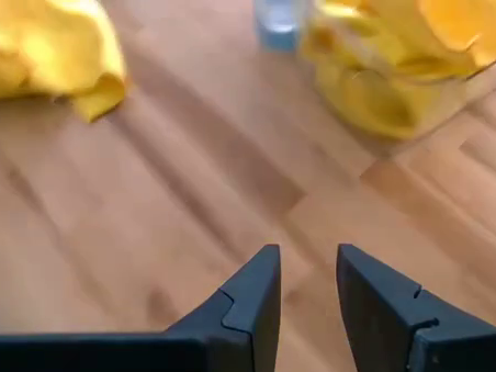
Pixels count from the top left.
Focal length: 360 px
Under 60 cm from my fingertips to the yellow towel seen at 13,48?
yes
